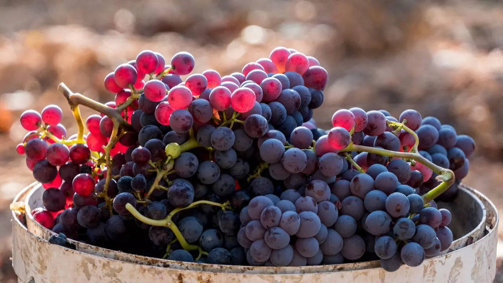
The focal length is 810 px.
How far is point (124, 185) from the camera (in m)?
0.524
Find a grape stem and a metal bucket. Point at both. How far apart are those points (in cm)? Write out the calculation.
Grape stem: at (170, 221), depth ≈ 50.0 cm
Metal bucket: at (142, 268), depth ≈ 47.8 cm
Gap across the image ≈ 2.9 cm
Depth gap = 50.0 - 47.8 = 2.2 cm
Distance = √(gap across the image² + depth gap²) = √(2.9² + 2.2²) = 3.6 cm
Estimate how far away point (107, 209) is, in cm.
54.3
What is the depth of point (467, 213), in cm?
61.8
